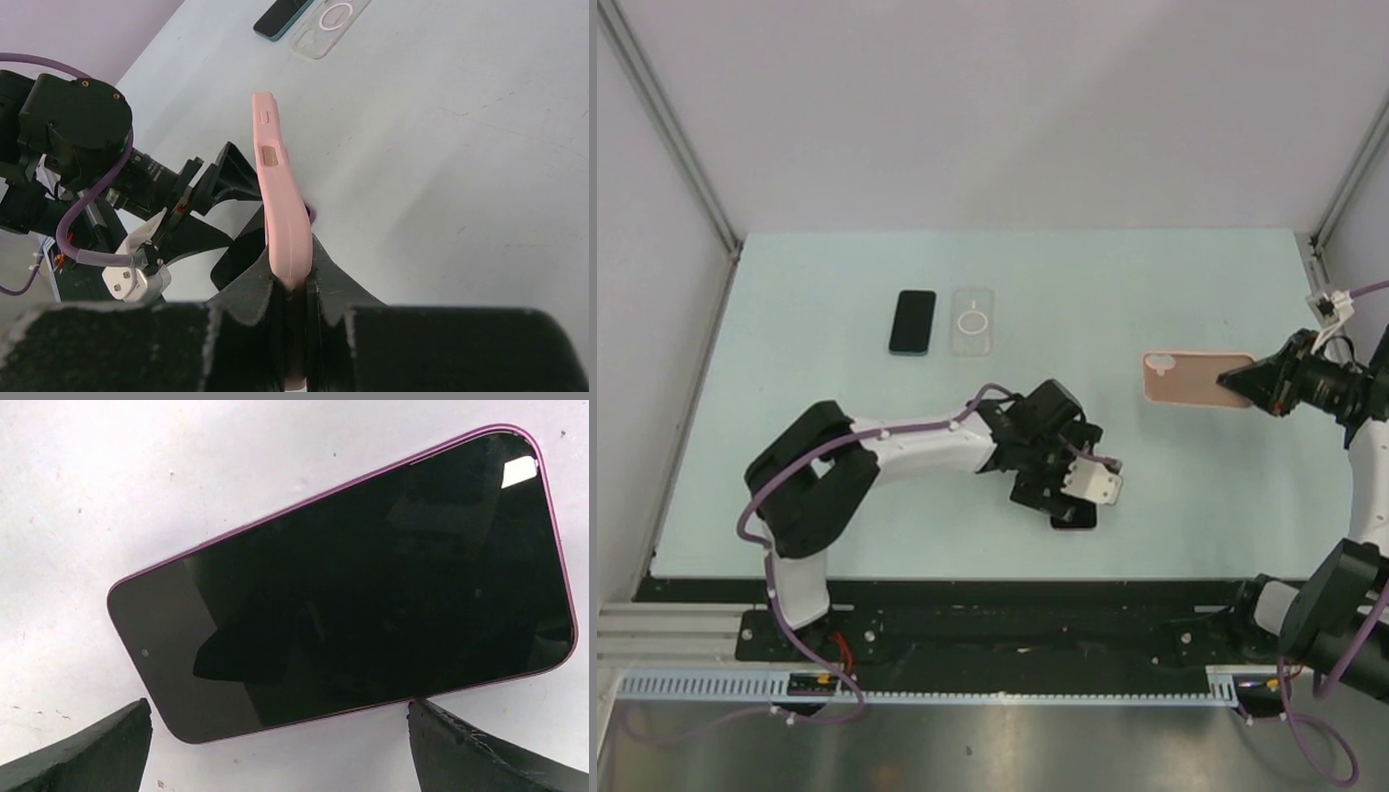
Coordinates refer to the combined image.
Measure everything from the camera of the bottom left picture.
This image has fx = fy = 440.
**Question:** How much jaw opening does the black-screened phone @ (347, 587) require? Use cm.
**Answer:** 7.2

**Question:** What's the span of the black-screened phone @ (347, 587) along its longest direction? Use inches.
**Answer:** 6.1

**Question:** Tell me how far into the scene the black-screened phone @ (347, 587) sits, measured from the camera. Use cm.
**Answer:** 14.3

